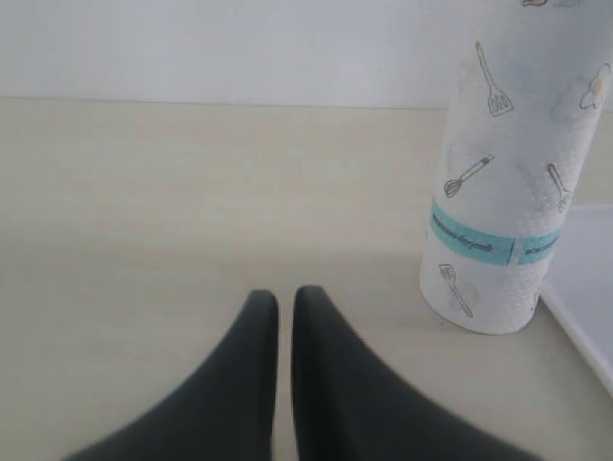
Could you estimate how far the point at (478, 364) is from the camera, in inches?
13.5
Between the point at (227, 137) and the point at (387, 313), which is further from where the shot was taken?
point at (227, 137)
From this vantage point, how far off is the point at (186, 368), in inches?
12.8
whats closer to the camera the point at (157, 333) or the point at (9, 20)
point at (157, 333)
